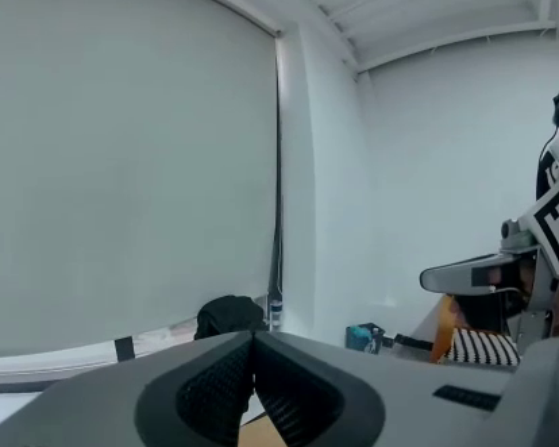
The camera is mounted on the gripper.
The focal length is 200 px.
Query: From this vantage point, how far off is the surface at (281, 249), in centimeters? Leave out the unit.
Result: 124.7
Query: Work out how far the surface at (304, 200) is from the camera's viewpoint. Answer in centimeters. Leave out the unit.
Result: 115.3
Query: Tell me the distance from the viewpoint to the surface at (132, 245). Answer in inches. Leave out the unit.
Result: 24.5
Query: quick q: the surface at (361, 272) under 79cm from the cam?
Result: No.
